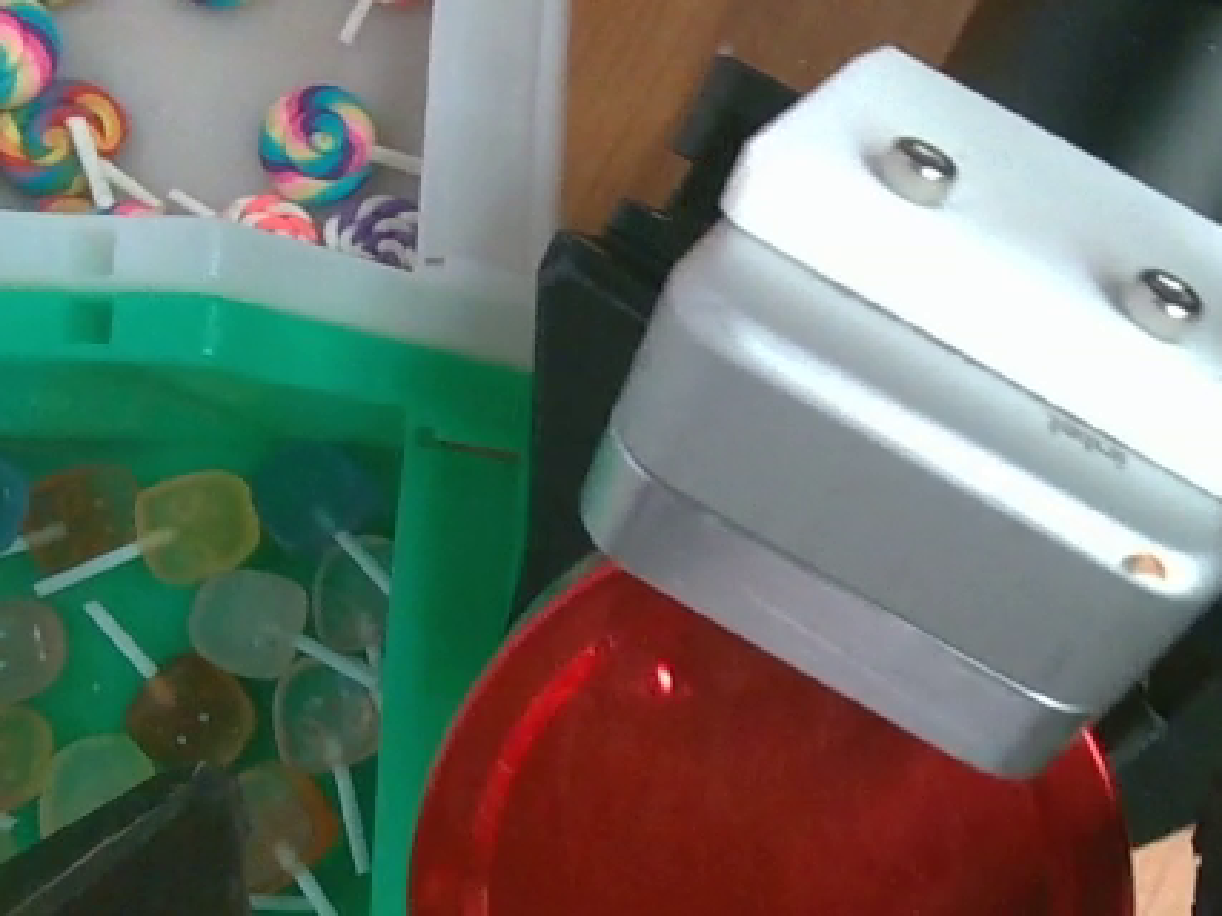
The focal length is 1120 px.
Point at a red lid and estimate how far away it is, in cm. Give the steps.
Pixel: (705, 888)
Opposite edges: (416, 841), (1126, 841)
Apparent size = 1126 − 416 = 710 px
Real size ≈ 6.1 cm
Distance = focal length × real size / apparent size = 1120 × 6.1 / 710 = 9.6 cm
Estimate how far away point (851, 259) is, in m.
0.075
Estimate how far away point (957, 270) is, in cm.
7.4
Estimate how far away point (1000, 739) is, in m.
0.079
